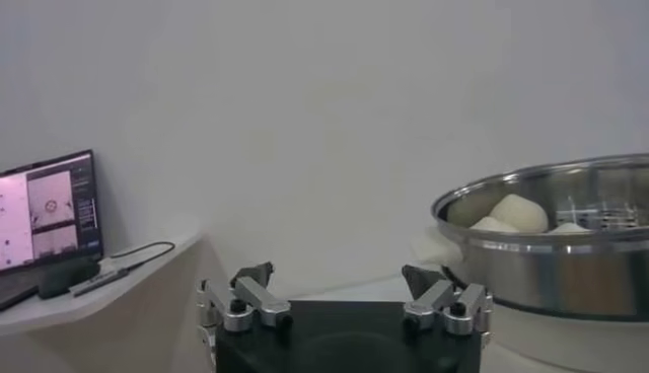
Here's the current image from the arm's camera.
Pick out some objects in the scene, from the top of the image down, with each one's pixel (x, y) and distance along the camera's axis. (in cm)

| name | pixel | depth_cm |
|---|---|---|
| black laptop | [49, 209] | 79.3 |
| white steamed bun | [526, 216] | 42.6 |
| white steamed bun | [489, 223] | 39.0 |
| stainless steel steamer pot | [602, 274] | 25.0 |

